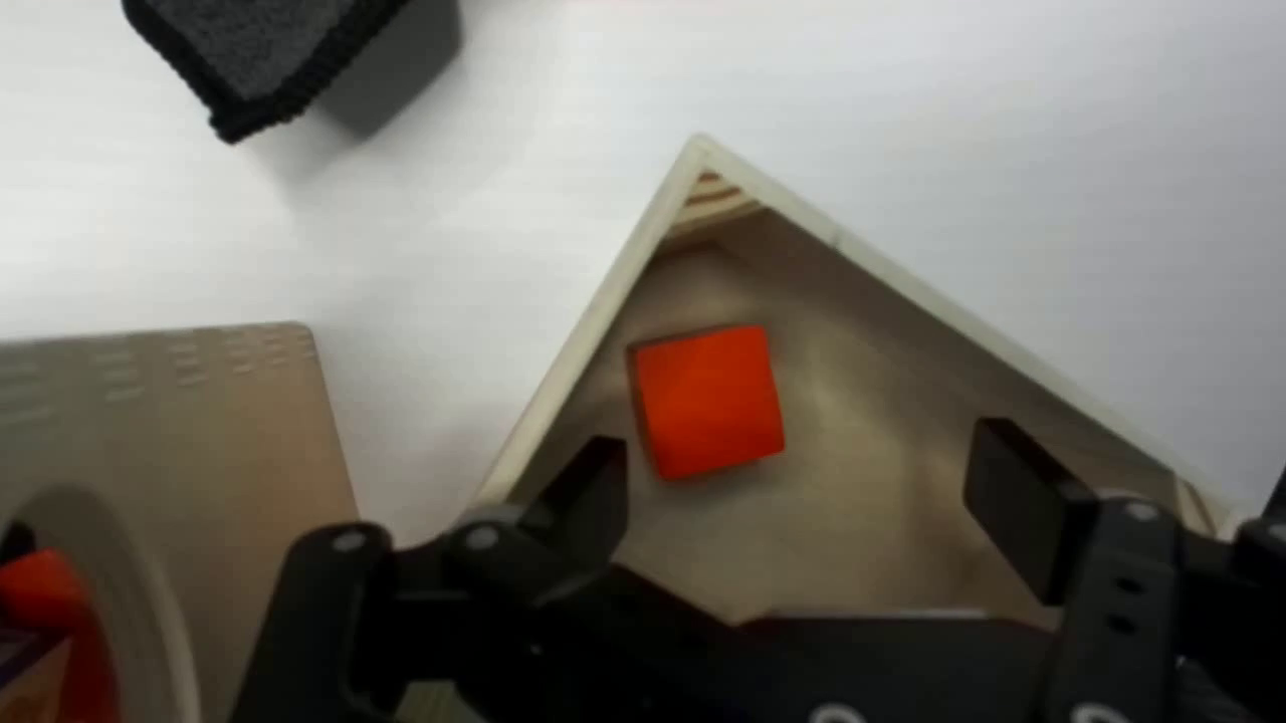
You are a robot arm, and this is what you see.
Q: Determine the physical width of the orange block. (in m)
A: 0.035
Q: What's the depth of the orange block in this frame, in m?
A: 0.177
